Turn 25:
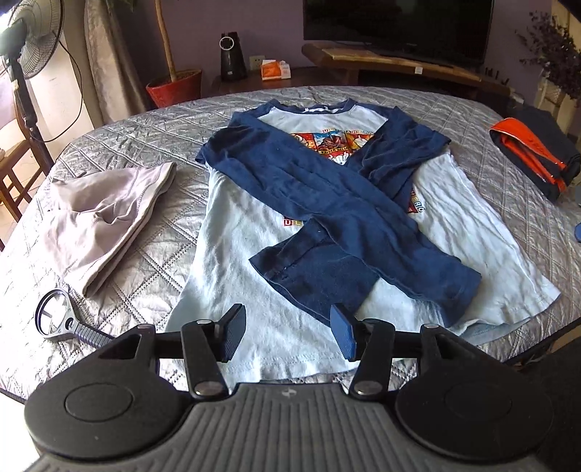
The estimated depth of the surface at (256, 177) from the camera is 30.5 centimetres.
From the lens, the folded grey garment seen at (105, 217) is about 26.9 centimetres away.
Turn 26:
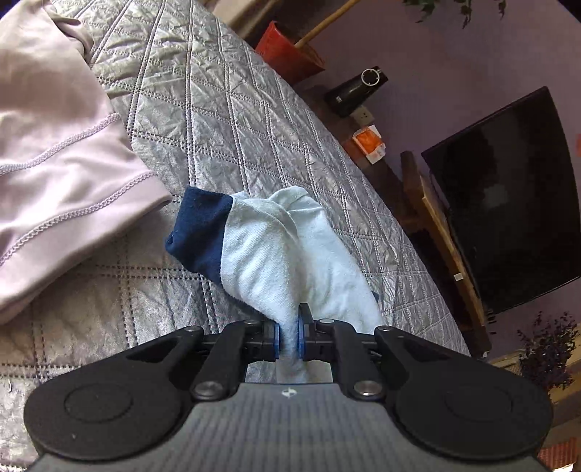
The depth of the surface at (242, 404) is 5.5 centimetres.
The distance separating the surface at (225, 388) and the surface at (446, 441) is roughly 5.3 centimetres.
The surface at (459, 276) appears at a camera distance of 77.5 centimetres.
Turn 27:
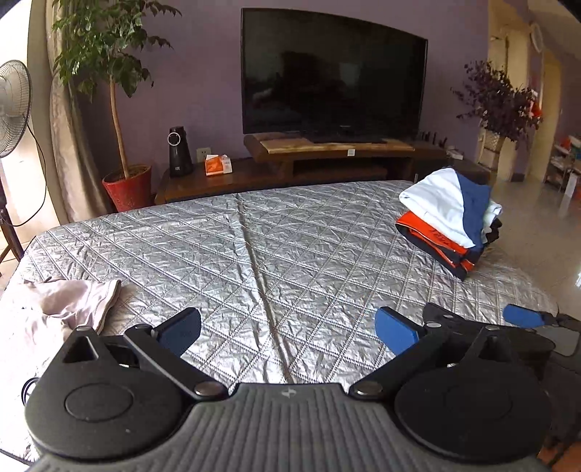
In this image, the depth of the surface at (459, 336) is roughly 8.5 centimetres.
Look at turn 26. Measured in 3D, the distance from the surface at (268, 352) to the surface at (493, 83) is 138.9 centimetres.
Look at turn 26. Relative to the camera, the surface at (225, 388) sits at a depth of 6.0 centimetres.
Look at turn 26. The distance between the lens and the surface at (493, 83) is 78.0 centimetres.
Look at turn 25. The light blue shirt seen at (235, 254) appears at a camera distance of 24.1 centimetres.
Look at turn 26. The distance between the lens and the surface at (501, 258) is 80.3 centimetres.
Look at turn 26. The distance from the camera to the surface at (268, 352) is 10.1 centimetres.
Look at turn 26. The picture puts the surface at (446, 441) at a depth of 3.6 centimetres.
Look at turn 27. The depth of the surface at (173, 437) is 4.2 centimetres.
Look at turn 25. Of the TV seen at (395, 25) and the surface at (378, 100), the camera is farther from the TV seen at (395, 25).
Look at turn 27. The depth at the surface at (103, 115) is 106.0 centimetres.
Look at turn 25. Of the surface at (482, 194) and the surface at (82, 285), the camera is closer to the surface at (82, 285).
